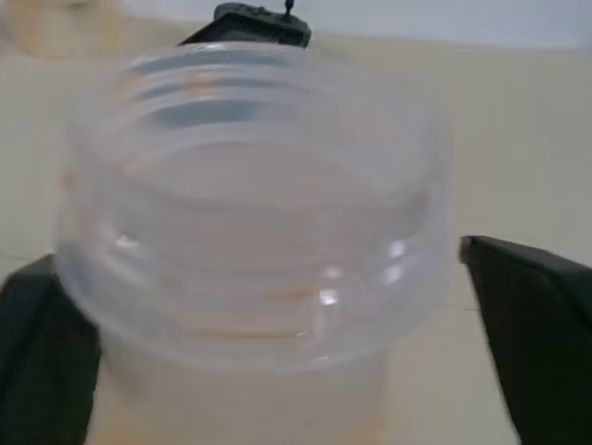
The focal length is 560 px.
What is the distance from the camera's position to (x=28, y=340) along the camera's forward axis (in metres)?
0.06

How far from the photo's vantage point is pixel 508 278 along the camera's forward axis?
0.285 feet

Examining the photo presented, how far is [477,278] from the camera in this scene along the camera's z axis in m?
0.10

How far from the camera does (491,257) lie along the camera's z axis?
9.4cm

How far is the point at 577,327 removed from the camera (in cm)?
7.1

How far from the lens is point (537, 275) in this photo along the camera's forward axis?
80 millimetres
